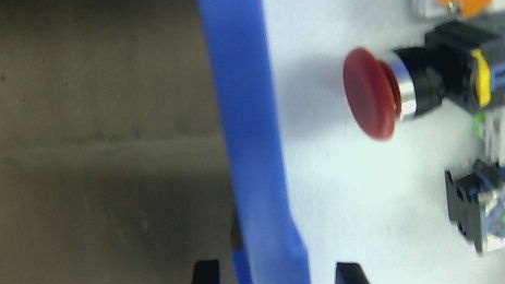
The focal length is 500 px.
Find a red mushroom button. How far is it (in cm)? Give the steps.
Position in the image: (374, 93)
Opposite edges: (356, 48), (387, 139)
Apparent size = √((387 − 356)² + (139 − 48)²) = 96 px
Actual size ≈ 4.0 cm
Distance = focal length × actual size ÷ apparent size = 500 × 4.0 ÷ 96 = 20.8 cm
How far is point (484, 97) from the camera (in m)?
0.193
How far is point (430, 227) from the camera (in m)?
0.277
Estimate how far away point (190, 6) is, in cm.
22.1
